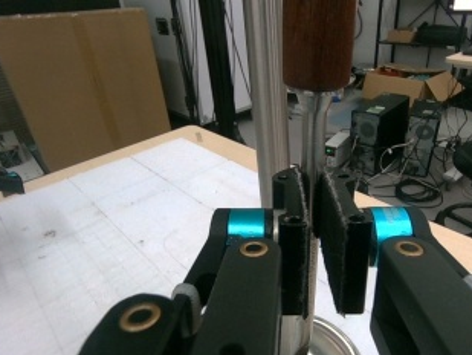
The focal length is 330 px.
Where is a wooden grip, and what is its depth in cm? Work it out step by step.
Pixel: (318, 19)
Endpoints: (283, 45), (352, 45)
Apparent span = 352 - 283 = 69 px
Actual span ≈ 1.8 cm
Distance from the camera = focal length × actual span / apparent span = 330 × 1.8 / 69 = 8.6 cm
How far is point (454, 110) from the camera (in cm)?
287.5
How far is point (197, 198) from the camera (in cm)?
57.6
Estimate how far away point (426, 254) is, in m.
0.067
